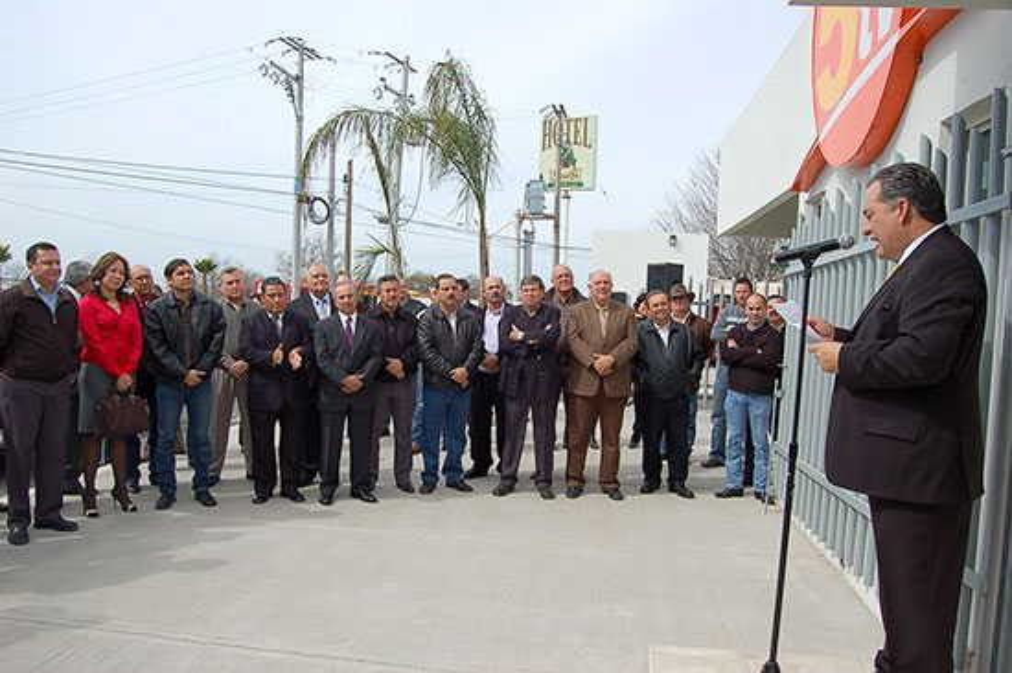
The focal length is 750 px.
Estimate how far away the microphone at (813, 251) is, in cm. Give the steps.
Edges: (772, 259), (853, 243)
Actual size across the line of sight ≈ 36.2 cm
Size in the image = √((853 - 772)² + (259 - 243)²) = 83 px
Depth = focal length · actual size / size in the image = 750 · 36.2 / 83 = 327.1 cm
